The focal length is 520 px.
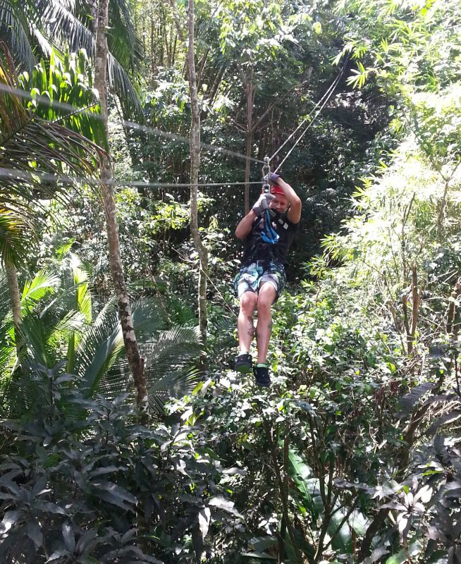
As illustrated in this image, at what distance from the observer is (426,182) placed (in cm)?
535

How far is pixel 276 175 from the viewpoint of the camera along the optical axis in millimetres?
3607

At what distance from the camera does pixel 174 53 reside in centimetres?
1104

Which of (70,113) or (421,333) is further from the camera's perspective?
(421,333)

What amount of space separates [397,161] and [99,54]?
4.12m

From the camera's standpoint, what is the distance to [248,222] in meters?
3.89

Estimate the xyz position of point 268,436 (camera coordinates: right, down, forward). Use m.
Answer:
(0.26, 1.05, 3.54)

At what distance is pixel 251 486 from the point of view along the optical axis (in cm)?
352

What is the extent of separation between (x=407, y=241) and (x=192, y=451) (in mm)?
3416

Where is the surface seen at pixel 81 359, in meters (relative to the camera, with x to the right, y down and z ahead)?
(-1.32, 0.68, 4.63)

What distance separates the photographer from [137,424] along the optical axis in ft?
9.41

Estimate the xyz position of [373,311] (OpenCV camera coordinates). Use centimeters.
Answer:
(135, 28, 493)

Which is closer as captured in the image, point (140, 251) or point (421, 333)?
point (421, 333)

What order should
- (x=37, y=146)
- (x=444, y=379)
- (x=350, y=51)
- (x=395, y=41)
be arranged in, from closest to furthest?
(x=37, y=146) < (x=444, y=379) < (x=395, y=41) < (x=350, y=51)

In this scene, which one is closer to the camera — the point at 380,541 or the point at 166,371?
the point at 380,541

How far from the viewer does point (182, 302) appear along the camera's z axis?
24.2 feet

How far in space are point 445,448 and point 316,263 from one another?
4.10 metres

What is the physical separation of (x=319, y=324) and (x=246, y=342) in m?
0.79

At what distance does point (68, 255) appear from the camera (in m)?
6.90

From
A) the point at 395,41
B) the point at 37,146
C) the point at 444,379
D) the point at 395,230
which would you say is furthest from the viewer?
the point at 395,41

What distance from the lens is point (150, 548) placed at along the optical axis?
279 centimetres

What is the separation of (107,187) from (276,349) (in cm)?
168

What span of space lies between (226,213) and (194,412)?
736 cm
